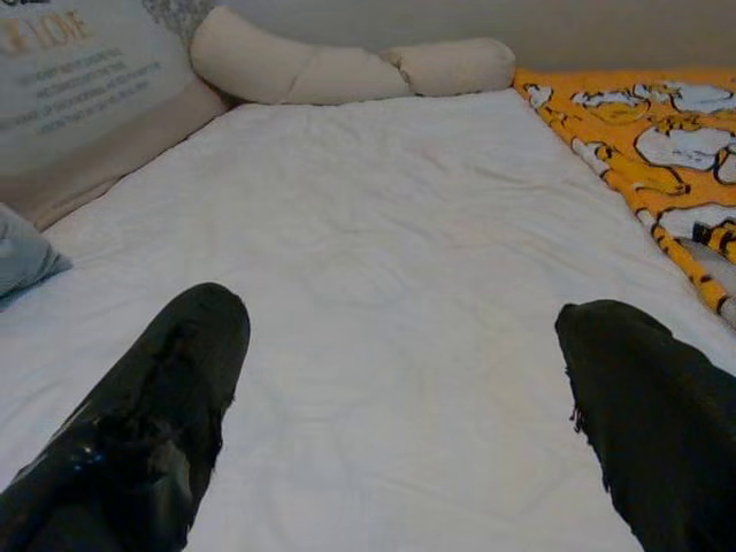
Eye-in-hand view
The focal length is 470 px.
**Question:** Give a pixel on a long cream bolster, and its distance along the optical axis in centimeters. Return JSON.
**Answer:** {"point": [346, 68], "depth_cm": 106.1}

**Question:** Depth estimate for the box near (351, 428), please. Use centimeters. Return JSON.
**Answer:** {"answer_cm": null}

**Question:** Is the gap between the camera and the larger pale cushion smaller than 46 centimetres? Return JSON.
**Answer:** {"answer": false}

